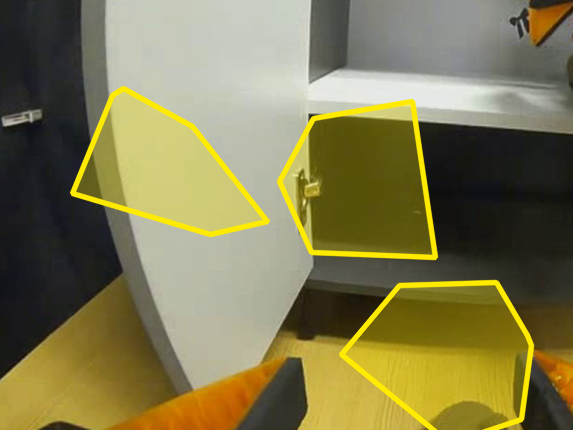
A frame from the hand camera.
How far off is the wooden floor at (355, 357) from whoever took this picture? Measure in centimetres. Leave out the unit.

51.7

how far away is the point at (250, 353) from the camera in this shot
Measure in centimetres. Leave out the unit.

34.1

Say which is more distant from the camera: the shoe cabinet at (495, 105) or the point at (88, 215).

point at (88, 215)

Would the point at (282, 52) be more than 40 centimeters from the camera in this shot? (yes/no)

no

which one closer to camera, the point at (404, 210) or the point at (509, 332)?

point at (509, 332)

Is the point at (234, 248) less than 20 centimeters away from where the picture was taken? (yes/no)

no

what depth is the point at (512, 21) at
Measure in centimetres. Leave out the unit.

51.2

